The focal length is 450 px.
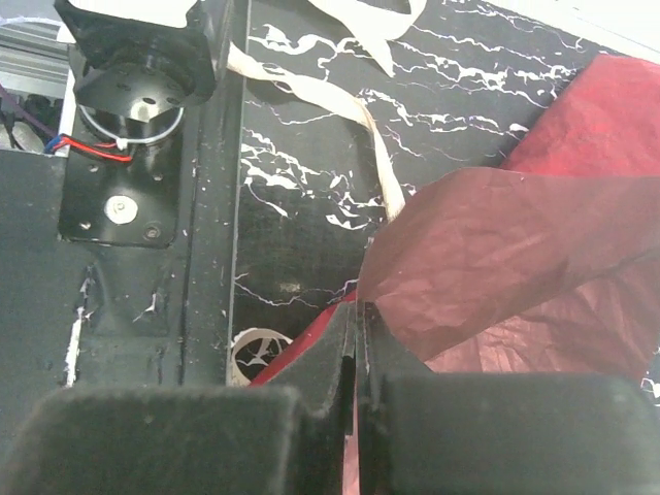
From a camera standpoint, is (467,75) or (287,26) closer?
(287,26)

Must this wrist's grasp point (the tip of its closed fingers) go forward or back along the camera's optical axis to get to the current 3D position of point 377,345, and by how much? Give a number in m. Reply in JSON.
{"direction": "back", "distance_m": 0.051}

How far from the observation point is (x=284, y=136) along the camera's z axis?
36.7cm

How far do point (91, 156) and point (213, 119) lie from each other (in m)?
0.090

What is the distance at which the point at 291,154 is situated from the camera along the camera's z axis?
366 mm

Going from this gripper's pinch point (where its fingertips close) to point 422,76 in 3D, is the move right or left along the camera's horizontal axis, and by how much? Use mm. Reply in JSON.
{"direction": "right", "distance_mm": 87}

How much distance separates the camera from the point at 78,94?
0.249 m

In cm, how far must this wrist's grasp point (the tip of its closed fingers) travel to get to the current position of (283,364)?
17.1

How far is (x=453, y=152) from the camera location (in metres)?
0.422

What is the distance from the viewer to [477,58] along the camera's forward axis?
0.461 m

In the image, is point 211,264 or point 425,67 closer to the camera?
point 211,264

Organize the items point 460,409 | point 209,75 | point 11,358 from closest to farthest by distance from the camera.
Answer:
1. point 460,409
2. point 209,75
3. point 11,358

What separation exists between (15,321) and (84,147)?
116 mm

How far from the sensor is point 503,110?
0.457m

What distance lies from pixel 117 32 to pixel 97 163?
128mm

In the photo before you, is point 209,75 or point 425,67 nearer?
point 209,75

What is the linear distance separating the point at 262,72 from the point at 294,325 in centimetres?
20.6

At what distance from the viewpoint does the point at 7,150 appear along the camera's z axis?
298mm

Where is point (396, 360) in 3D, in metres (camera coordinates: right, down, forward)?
(0.014, 0.023, 0.090)

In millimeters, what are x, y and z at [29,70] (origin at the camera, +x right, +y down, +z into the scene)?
(-203, -120, 317)

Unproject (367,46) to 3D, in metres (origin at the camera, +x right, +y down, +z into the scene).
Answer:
(0.036, -0.185, 0.412)

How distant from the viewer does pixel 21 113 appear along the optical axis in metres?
0.311

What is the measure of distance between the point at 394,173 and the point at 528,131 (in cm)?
17.9

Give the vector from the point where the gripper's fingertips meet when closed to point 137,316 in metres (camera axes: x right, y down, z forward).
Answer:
(-0.130, 0.026, 0.156)

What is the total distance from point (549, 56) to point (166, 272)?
47.5cm

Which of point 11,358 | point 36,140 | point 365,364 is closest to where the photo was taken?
point 365,364

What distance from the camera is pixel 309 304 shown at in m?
0.343
